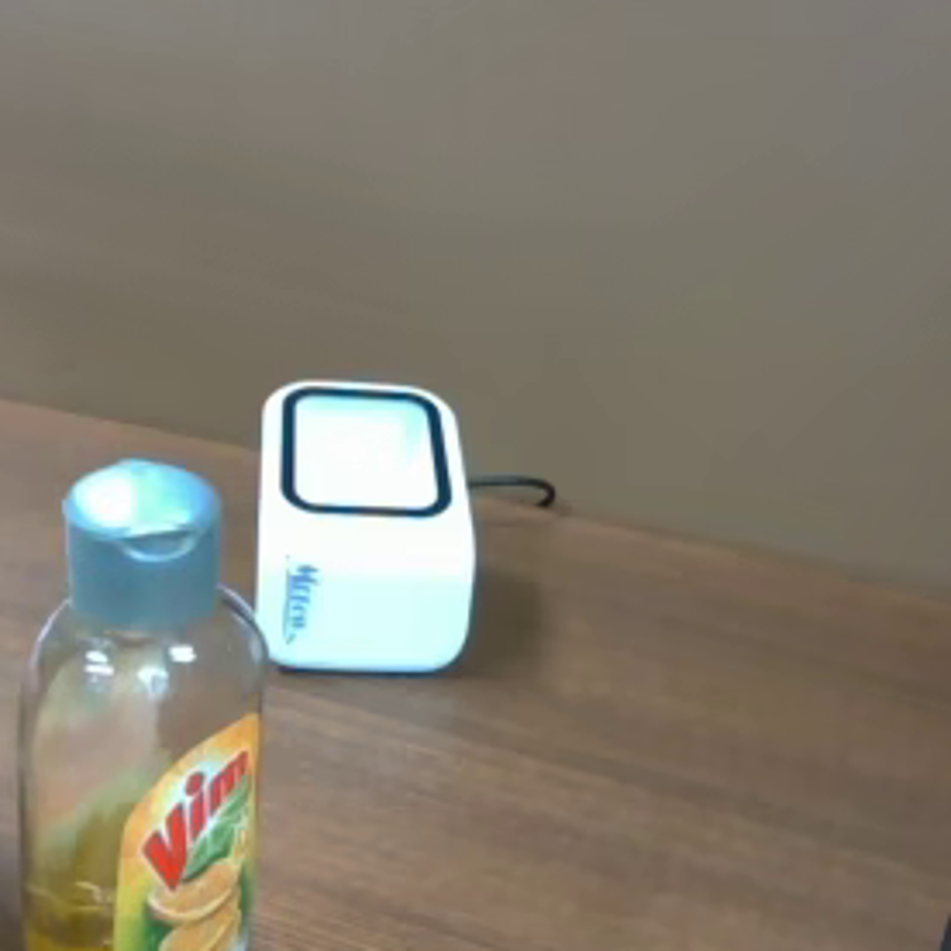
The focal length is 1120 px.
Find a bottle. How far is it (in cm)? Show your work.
Position in the image: (149, 659)
Edges: (22, 792), (253, 799)
Size in the image = √((253 − 22)² + (799 − 792)²) = 231 px
Actual size ≈ 5.0 cm
Depth = focal length × actual size / size in the image = 1120 × 5.0 / 231 = 24.2 cm
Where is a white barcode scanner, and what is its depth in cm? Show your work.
Position in the image: (363, 594)
Edges: (260, 527), (470, 527)
Size in the image = 470 − 260 = 210 px
Actual size ≈ 8.7 cm
Depth = focal length × actual size / size in the image = 1120 × 8.7 / 210 = 46.4 cm
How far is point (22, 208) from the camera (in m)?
0.671
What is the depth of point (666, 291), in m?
0.577
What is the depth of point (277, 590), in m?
0.454
